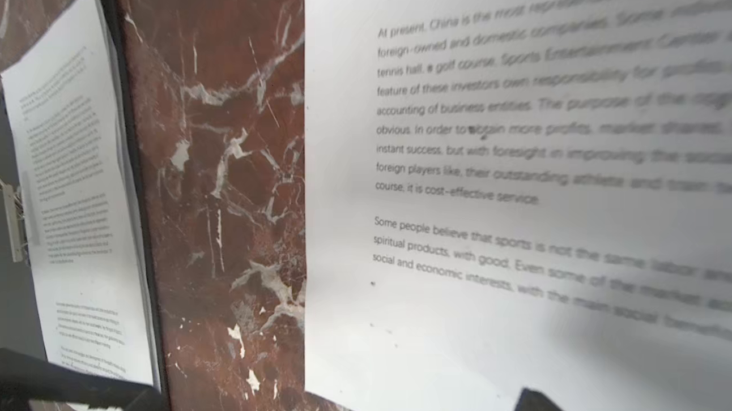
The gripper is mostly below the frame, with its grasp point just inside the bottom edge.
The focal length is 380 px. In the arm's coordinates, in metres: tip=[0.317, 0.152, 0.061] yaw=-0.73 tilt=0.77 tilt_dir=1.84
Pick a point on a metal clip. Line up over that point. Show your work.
Metal clip: at (13, 198)
Where the gripper would land: (427, 330)
Error right in the image: about -0.436 m
Error up in the image: about 0.018 m
Image right, in the arm's axes = (cos(yaw), sin(yaw)) = (cos(-0.73), sin(-0.73)) = (0.745, -0.667)
Image up, in the arm's axes = (-sin(yaw), cos(yaw)) = (0.667, 0.745)
Move = error right * image right + error up * image up = -0.436 * (0.745, -0.667) + 0.018 * (0.667, 0.745) = (-0.313, 0.304) m
Target = tip + move = (0.317, 0.152) + (-0.313, 0.304) = (0.004, 0.456) m
Distance to move = sqrt((-0.313)^2 + 0.304^2) = 0.436 m
Lined up before the move (within 0.02 m)? 0.436 >= 0.02, so no
